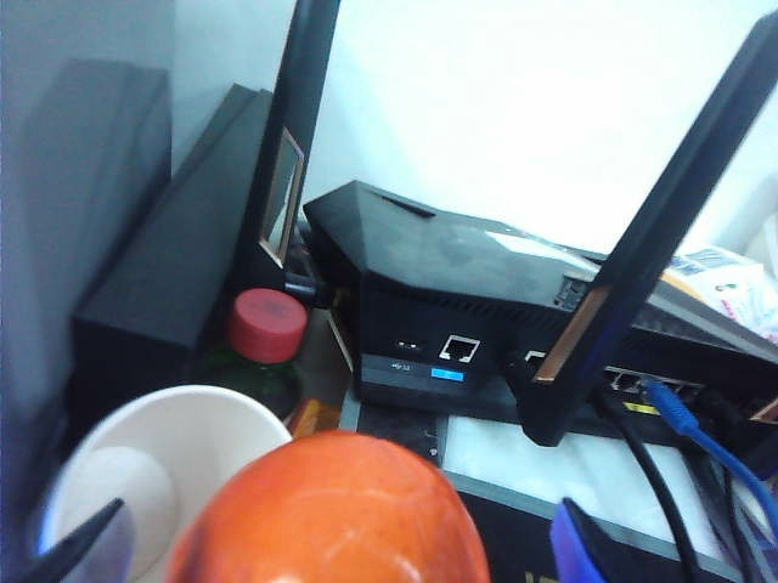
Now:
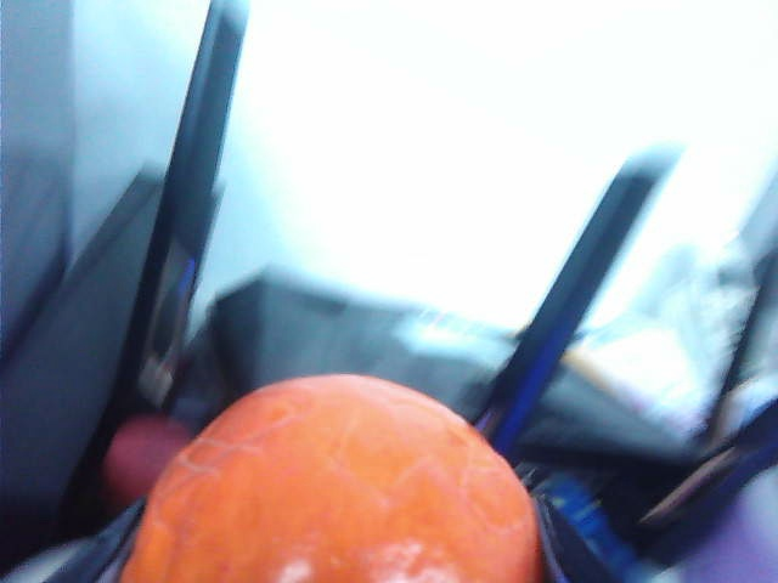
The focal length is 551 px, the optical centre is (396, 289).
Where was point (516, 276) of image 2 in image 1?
[601, 200]
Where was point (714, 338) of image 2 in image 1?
out of view
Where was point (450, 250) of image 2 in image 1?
[534, 171]
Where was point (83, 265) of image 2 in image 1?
[196, 159]
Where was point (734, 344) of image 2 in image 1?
out of view
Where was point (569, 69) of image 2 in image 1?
out of view
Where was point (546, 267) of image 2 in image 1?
[634, 192]
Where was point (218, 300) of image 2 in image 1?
[316, 201]
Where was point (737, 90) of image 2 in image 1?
out of view
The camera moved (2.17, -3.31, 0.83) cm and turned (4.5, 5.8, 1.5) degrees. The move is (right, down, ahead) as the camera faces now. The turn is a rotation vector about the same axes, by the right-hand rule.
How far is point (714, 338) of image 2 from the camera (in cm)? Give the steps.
Match in image 1: out of view, so can't triangulate
Depth ≈ 49.4 cm
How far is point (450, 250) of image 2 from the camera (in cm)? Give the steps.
Match in image 1: (534, 171)
Lens distortion: small
Corrected for the turn = (534, 171) rotated by (-4.5, -5.8, -1.5) degrees = (472, 215)
Disparity in y = 215 − 250 = -35 px
Pixels from centre = 215 − 289 = -74 px
Depth = (focal length × move down − pixels from centre × move ahead) ÷ disparity = (551 × (-3.31) − (-74) × 0.83) ÷ (-35) = (-1823.81 − (-61.42)) ÷ (-35) = -1762.39 ÷ (-35) = 50.4 cm
